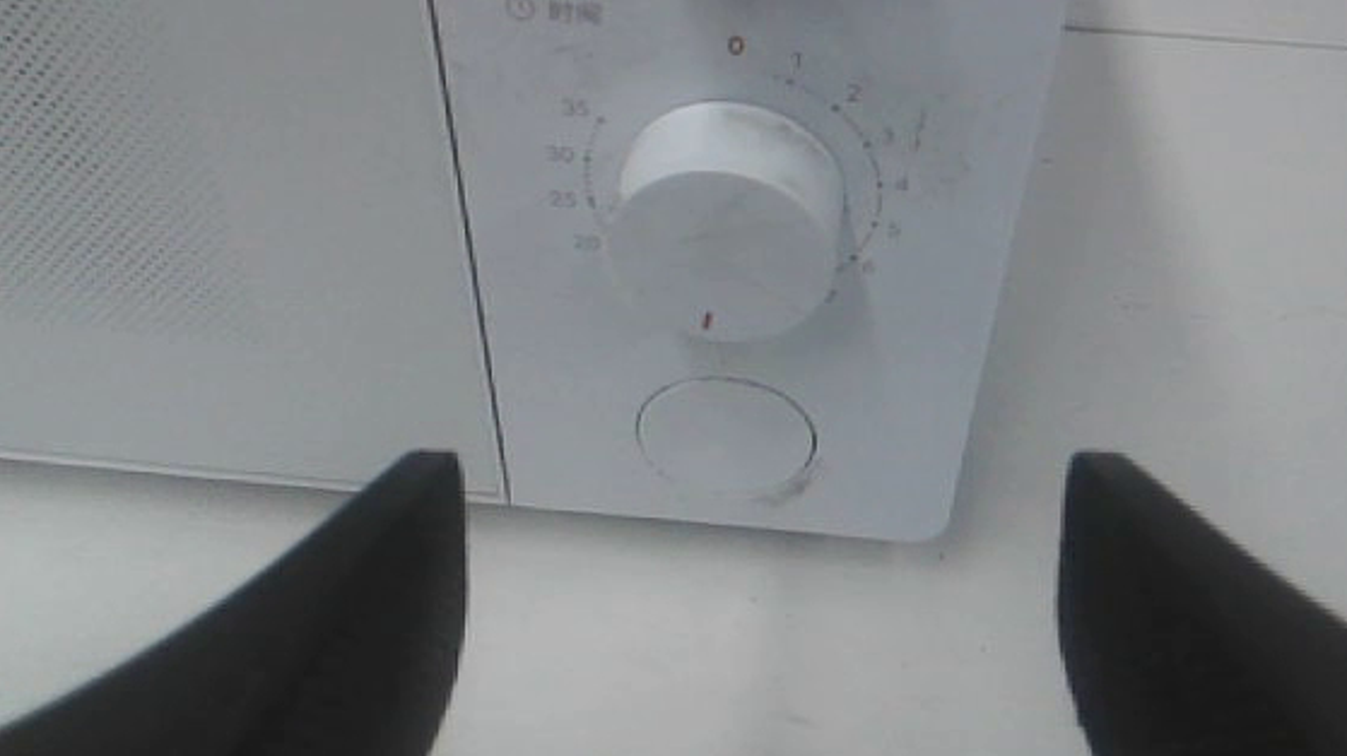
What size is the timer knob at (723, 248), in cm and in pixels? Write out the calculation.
Physical size ≈ 3.9 cm
Edges: (704, 337), (755, 107)
Apparent size = √((755 - 704)² + (337 - 107)²) = 236 px
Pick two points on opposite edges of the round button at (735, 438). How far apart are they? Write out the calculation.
Physical size ≈ 3.6 cm
Edges: (637, 438), (815, 438)
Apparent size = 815 - 637 = 178 px
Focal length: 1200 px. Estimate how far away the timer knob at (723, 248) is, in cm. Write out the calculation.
Distance from the camera = focal length · physical size / apparent size = 1200 · 3.9 / 236 = 19.8 cm
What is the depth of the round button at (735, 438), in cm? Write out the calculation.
Distance from the camera = focal length · physical size / apparent size = 1200 · 3.6 / 178 = 24.3 cm
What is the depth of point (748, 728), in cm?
24.0
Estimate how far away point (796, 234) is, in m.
0.182
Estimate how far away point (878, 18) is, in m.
0.176
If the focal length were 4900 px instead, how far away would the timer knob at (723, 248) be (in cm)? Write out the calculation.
Distance from the camera = focal length · physical size / apparent size = 4900 · 3.9 / 236 = 81.0 cm
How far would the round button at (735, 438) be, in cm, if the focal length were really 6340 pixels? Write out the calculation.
Distance from the camera = focal length · physical size / apparent size = 6340 · 3.6 / 178 = 128.2 cm
